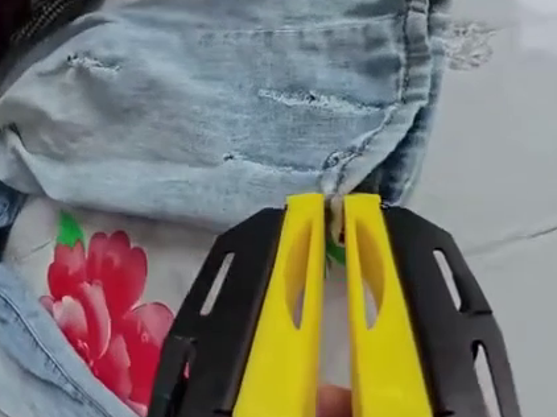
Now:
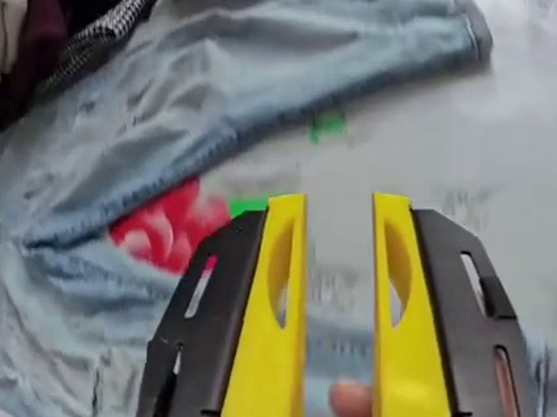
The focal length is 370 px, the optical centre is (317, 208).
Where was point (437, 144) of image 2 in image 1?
[525, 351]
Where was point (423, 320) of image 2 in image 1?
moved
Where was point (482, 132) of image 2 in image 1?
out of view
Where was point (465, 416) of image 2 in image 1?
on the gripper
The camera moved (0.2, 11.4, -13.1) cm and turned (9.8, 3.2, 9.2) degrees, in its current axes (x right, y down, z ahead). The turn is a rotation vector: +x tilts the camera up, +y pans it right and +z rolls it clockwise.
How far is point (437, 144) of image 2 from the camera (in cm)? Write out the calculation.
In image 1: (525, 351)
Lens distortion: too large to triangulate
Depth: about 25.9 cm
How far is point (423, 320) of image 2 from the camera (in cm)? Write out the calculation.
In image 1: it moved, so can't triangulate
Depth: about 7.6 cm
